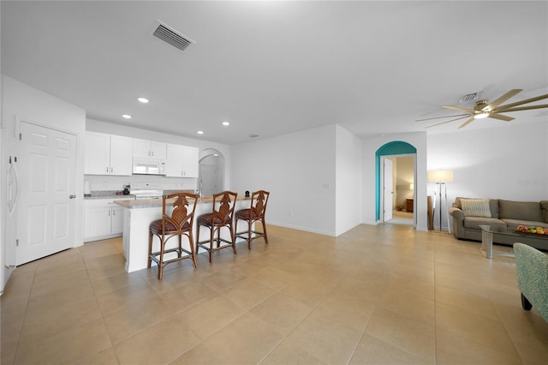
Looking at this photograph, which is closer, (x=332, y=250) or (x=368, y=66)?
(x=368, y=66)

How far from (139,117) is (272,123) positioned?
2876mm

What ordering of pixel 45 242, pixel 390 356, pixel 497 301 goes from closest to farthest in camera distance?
pixel 390 356, pixel 497 301, pixel 45 242

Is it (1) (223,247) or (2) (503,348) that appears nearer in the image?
(2) (503,348)

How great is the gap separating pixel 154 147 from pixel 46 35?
3.43 m

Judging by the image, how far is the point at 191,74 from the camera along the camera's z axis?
2561 millimetres

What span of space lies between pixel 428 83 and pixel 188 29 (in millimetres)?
3088

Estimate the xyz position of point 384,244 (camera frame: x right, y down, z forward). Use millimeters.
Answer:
(2229, 1257, 3996)

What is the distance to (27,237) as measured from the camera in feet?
9.54

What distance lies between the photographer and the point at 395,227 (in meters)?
5.62

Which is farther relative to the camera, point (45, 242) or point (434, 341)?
point (45, 242)

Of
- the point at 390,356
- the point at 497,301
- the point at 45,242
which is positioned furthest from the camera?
the point at 45,242

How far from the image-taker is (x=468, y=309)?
192 centimetres

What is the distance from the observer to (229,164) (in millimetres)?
7273

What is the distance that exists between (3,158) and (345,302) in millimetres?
3997

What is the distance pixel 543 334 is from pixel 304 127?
4482 mm

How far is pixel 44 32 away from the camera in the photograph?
1866 mm

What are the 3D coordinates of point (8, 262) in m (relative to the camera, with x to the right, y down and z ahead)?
(-3.51, 1.06, 2.62)

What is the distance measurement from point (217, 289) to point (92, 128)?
4.71 m

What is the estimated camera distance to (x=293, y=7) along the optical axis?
5.17 feet

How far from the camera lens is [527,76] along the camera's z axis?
252 centimetres

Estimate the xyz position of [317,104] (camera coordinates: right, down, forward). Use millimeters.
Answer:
(773, -1400, 3525)

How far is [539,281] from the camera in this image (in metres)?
1.58
